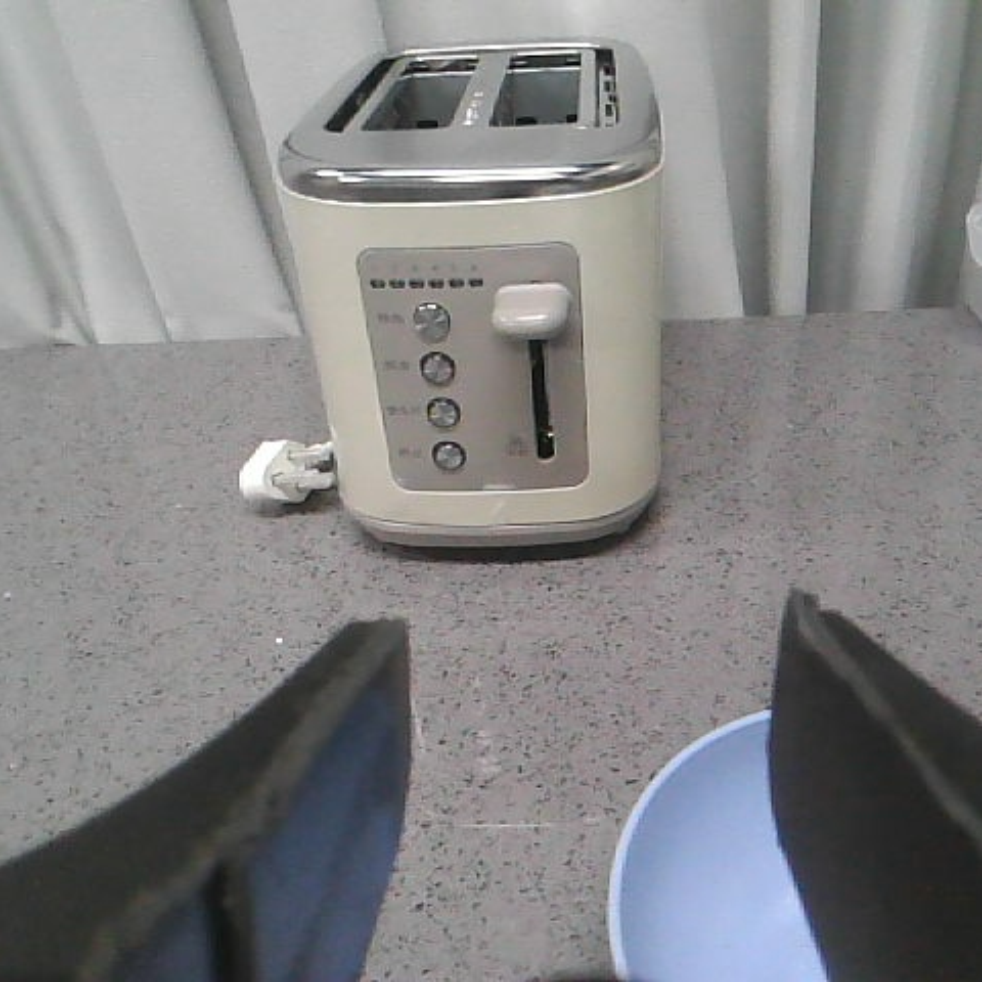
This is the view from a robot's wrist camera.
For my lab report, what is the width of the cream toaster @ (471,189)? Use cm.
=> 14.2
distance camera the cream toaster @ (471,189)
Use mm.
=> 358
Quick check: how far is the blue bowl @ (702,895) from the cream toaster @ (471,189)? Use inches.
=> 9.5
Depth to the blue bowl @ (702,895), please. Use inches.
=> 11.4
